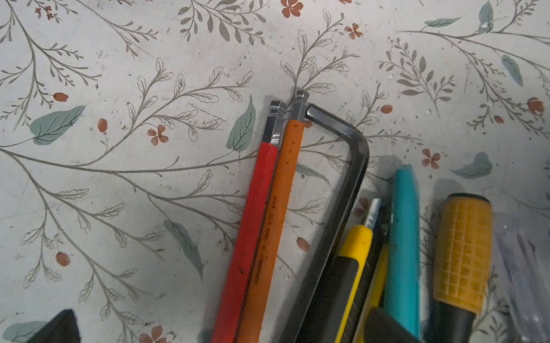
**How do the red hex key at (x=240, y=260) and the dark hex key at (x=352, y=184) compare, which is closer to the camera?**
the red hex key

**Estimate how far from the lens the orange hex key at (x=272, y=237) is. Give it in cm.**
15.9 centimeters

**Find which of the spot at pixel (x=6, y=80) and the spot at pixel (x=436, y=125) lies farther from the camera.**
the spot at pixel (x=436, y=125)

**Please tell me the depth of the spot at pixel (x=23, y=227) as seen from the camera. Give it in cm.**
13.5 centimeters

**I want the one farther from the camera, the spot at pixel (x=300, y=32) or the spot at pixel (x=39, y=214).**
the spot at pixel (x=300, y=32)

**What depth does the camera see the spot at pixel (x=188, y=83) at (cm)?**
17.5 centimeters

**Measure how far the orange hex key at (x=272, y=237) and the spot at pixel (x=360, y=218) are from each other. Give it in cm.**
5.6 centimeters

